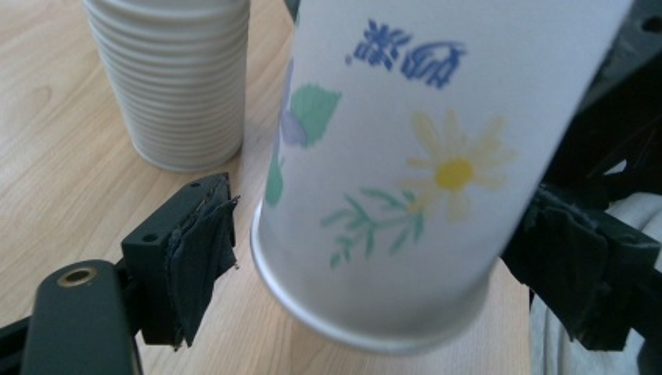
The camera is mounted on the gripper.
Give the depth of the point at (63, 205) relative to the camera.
About 18.5 centimeters.
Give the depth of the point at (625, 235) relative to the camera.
About 7.0 centimeters.
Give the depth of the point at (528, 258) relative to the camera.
About 8.9 centimeters.
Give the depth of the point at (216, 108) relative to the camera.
About 18.4 centimeters.
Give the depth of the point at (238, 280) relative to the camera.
About 18.4 centimeters.
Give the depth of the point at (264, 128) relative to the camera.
About 24.9 centimeters.
